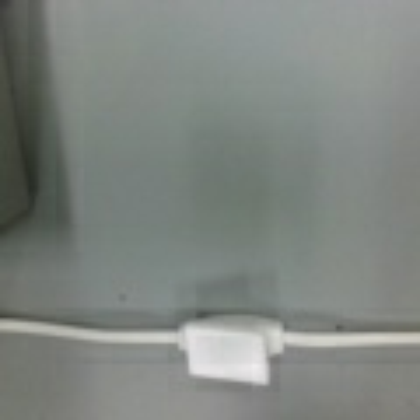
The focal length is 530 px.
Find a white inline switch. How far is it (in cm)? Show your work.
Location: (236, 348)
Edge pixels: (187, 350), (281, 350)
Size in pixels = 281 - 187 = 94 px
Physical size ≈ 5.1 cm
Depth = focal length * physical size / size in pixels = 530 * 5.1 / 94 = 28.8 cm
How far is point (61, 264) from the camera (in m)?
0.30
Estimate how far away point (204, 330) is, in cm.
28.0
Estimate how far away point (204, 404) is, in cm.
32.0
